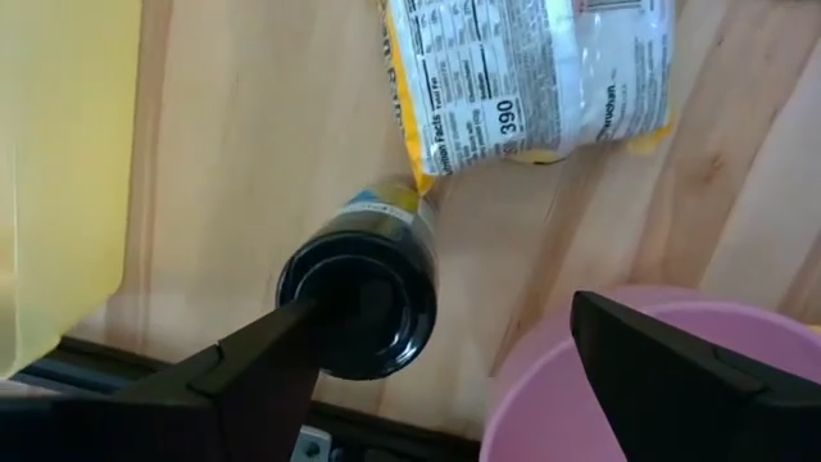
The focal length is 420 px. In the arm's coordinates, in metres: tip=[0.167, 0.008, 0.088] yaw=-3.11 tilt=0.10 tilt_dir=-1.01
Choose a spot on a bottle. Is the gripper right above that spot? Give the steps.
Bottle: at (361, 302)
Spot straight below the gripper: (445, 219)
Gap right in the image ≈ -0.023 m
Gap up in the image ≈ 0.004 m
Image right, in the arm's axes = (cos(yaw), sin(yaw)) = (cos(-3.11), sin(-3.11)) = (-1.000, -0.032)
Image up, in the arm's axes = (-sin(yaw), cos(yaw)) = (0.032, -1.000)
Move = gap right × image right + gap up × image up = -0.023 × (-1.000, -0.032) + 0.004 × (0.032, -1.000) = (0.023, -0.003) m
Target = tip + move = (0.167, 0.008) + (0.023, -0.003) = (0.190, 0.005) m
Distance to move = √(0.023² + (-0.003)²) = 0.023 m
Lined up (within 0.02 m)? 0.023 ≥ 0.02, so no
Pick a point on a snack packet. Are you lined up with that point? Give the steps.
Snack packet: at (533, 77)
Spot straight below the gripper: (445, 219)
Gap right in the image ≈ 0.029 m
Gap up in the image ≈ 0.062 m
Image right, in the arm's axes = (cos(yaw), sin(yaw)) = (cos(-3.11), sin(-3.11)) = (-1.000, -0.032)
Image up, in the arm's axes = (-sin(yaw), cos(yaw)) = (0.032, -1.000)
Move = gap right × image right + gap up × image up = 0.029 × (-1.000, -0.032) + 0.062 × (0.032, -1.000) = (-0.027, -0.063) m
Target = tip + move = (0.167, 0.008) + (-0.027, -0.063) = (0.140, -0.055) m
Distance to move = √((-0.027)² + (-0.063)²) = 0.069 m
Lined up (within 0.02 m)? 0.069 ≥ 0.02, so no
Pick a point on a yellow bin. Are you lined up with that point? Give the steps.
Yellow bin: at (58, 167)
Spot straight below the gripper: (445, 219)
Gap right in the image ≈ -0.154 m
Gap up in the image ≈ 0.032 m
Image right, in the arm's axes = (cos(yaw), sin(yaw)) = (cos(-3.11), sin(-3.11)) = (-1.000, -0.032)
Image up, in the arm's axes = (-sin(yaw), cos(yaw)) = (0.032, -1.000)
Move = gap right × image right + gap up × image up = -0.154 × (-1.000, -0.032) + 0.032 × (0.032, -1.000) = (0.155, -0.027) m
Target = tip + move = (0.167, 0.008) + (0.155, -0.027) = (0.322, -0.019) m
Distance to move = √(0.155² + (-0.027)²) = 0.157 m
Lined up (within 0.02 m)? 0.157 ≥ 0.02, so no
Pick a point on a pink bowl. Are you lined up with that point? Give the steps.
Pink bowl: at (554, 404)
Spot straight below the gripper: (445, 219)
Gap right in the image ≈ 0.054 m
Gap up in the image ≈ -0.088 m
Image right, in the arm's axes = (cos(yaw), sin(yaw)) = (cos(-3.11), sin(-3.11)) = (-1.000, -0.032)
Image up, in the arm's axes = (-sin(yaw), cos(yaw)) = (0.032, -1.000)
Move = gap right × image right + gap up × image up = 0.054 × (-1.000, -0.032) + (-0.088) × (0.032, -1.000) = (-0.057, 0.086) m
Target = tip + move = (0.167, 0.008) + (-0.057, 0.086) = (0.110, 0.094) m
Distance to move = √((-0.057)² + 0.086²) = 0.103 m
Lined up (within 0.02 m)? 0.103 ≥ 0.02, so no
